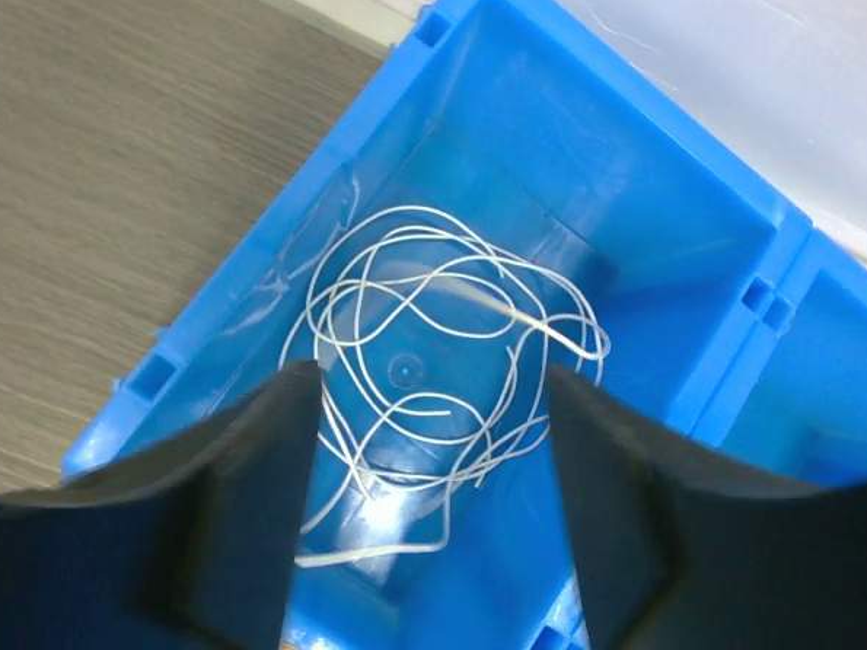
> to reach the blue bin at [501, 118] do the jaws go right? Answer yes or no.
Yes.
> What is the depth gap between the gripper fingertips and the blue bin at [501, 118], along the approach direction only? Answer in a sentence.
Along where the gripper points, the separation between its tips and the blue bin at [501, 118] is 5.4 in.
